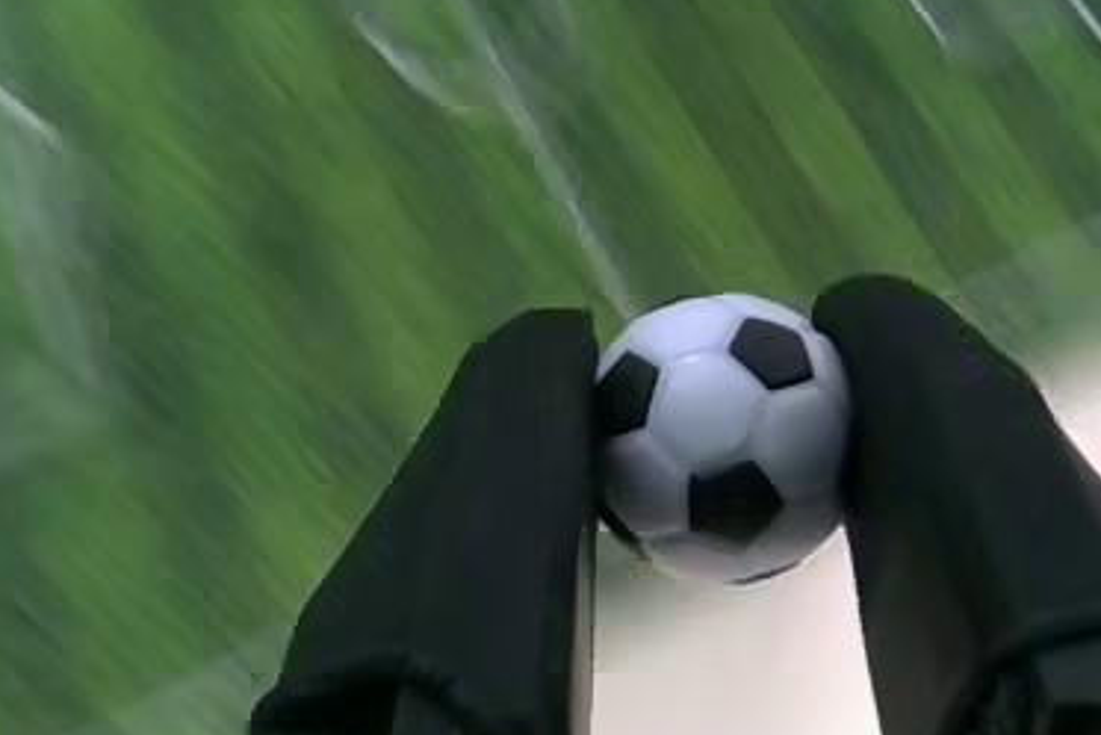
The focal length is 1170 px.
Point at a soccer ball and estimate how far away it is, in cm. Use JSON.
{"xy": [727, 435], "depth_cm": 8.3}
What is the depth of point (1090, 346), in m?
0.197
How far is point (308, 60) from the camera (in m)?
0.200
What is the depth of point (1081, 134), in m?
0.214
